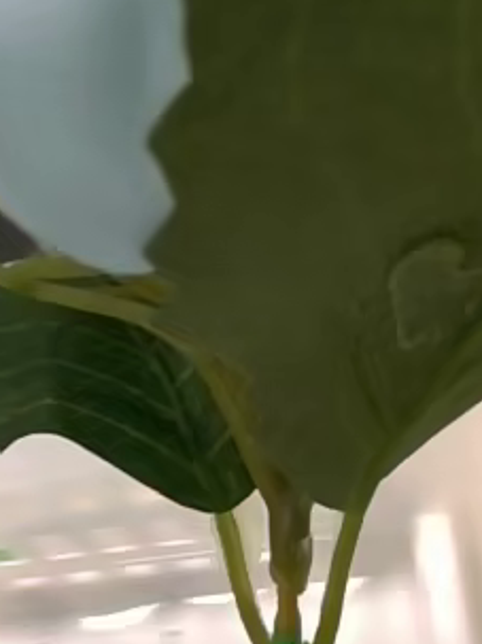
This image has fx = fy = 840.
1. Work out how far the point at (170, 566) is from the camera's viewpoint.
Around 14.4 in.
2. Depth estimate for the point at (438, 513), please.
It's about 14.0 in away.
3. How much is the distance from the point at (62, 625) to the point at (52, 579)?
~0.8 in
4. what is distance of the point at (449, 585) to the camera
Around 13.4 in.
5. If I'm looking through this camera, how far away is the point at (385, 574)?
That's 13.6 in.
6. Where along the depth axis is the point at (52, 579), counting from the camera?
Looks like 14.7 in.
7. How far does the camera sit from the point at (62, 625)?
14.6 in from the camera.
8. Depth of the point at (404, 523) from the viewer?
Roughly 14.1 in.
